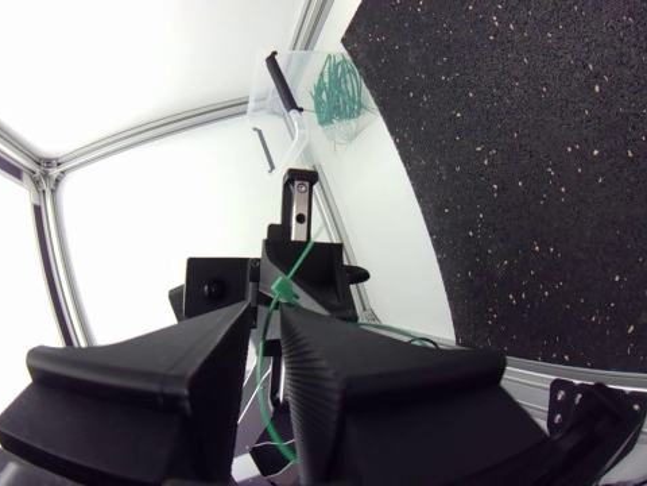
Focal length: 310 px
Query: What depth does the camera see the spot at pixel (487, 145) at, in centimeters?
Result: The depth is 32.3 centimeters.
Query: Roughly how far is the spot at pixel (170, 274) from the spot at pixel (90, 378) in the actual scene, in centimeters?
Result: Around 76.8 centimeters.
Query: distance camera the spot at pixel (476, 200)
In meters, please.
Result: Maybe 0.373 meters.
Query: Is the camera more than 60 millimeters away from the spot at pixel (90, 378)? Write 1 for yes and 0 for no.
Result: 0
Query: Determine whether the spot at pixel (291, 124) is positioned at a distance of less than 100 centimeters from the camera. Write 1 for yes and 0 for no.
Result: 1
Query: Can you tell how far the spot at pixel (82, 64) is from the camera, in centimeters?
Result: 37.1 centimeters, roughly.
